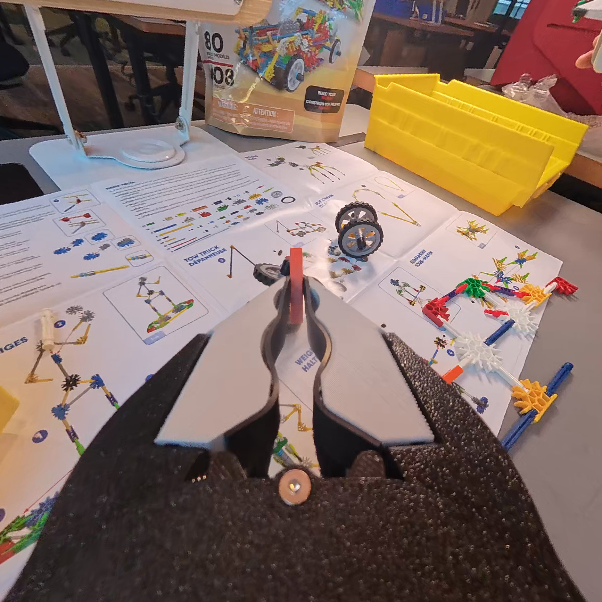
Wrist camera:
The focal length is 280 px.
Q: Check whether the spot at pixel x=394, y=243 lies at a greater depth than the spot at pixel x=31, y=489. Answer yes or no.
A: Yes
Q: So which is further, the spot at pixel x=128, y=87 or the spot at pixel x=389, y=130?
A: The spot at pixel x=128, y=87
Q: Depth-wise, the spot at pixel x=523, y=304 or the spot at pixel x=111, y=353: which comes first?
A: The spot at pixel x=111, y=353
Q: What's the depth to the spot at pixel x=574, y=351?
A: 25.9 centimeters
